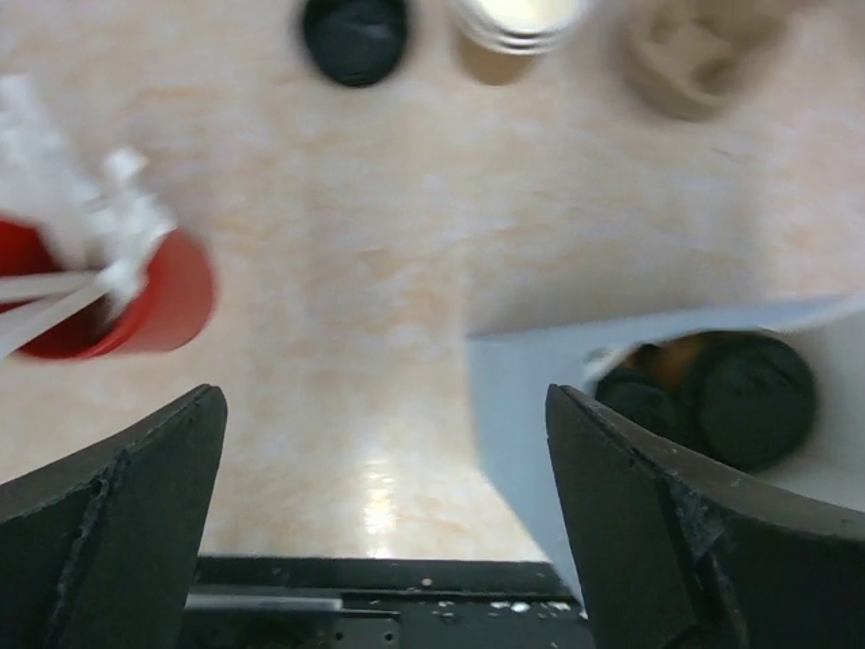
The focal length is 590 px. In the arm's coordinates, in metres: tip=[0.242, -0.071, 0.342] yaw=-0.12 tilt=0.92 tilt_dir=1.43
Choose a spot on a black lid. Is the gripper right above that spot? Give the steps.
Black lid: pixel (352, 27)
Where the gripper would land: (370, 370)
Gap right in the picture ≈ -0.017 m
Gap up in the picture ≈ 0.274 m
Picture right, in the arm's axes = (cos(yaw), sin(yaw)) = (cos(-0.12), sin(-0.12)) = (0.993, -0.120)
Picture up, in the arm's axes = (-sin(yaw), cos(yaw)) = (0.120, 0.993)
Move = gap right · picture right + gap up · picture up = -0.017 · (0.993, -0.120) + 0.274 · (0.120, 0.993) = (0.016, 0.274) m
New position = tip + move = (0.242, -0.071) + (0.016, 0.274) = (0.258, 0.203) m
Length of the move = √(0.016² + 0.274²) = 0.274 m
Lined up (within 0.02 m)? 0.274 ≥ 0.02, so no
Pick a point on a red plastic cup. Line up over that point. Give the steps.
Red plastic cup: pixel (165, 318)
Where the gripper would land: (370, 370)
Gap right in the picture ≈ -0.133 m
Gap up in the picture ≈ 0.035 m
Picture right, in the arm's axes = (cos(yaw), sin(yaw)) = (cos(-0.12), sin(-0.12)) = (0.993, -0.120)
Picture up, in the arm's axes = (-sin(yaw), cos(yaw)) = (0.120, 0.993)
Move = gap right · picture right + gap up · picture up = -0.133 · (0.993, -0.120) + 0.035 · (0.120, 0.993) = (-0.128, 0.051) m
New position = tip + move = (0.242, -0.071) + (-0.128, 0.051) = (0.114, -0.020) m
Length of the move = √((-0.128)² + 0.051²) = 0.138 m
Lined up already (within 0.02 m)? 0.138 ≥ 0.02, so no
